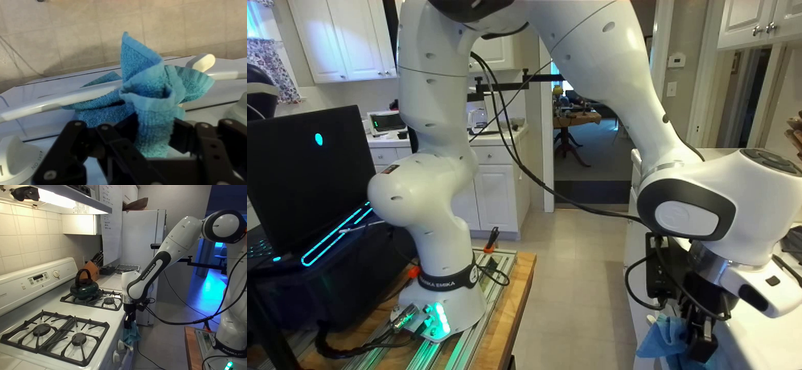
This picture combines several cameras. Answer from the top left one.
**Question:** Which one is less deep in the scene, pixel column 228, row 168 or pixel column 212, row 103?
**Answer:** pixel column 228, row 168

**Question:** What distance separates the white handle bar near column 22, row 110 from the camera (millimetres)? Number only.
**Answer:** 246

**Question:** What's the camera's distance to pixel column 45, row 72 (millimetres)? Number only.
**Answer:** 1009

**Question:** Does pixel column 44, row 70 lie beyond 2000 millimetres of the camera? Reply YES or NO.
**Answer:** NO

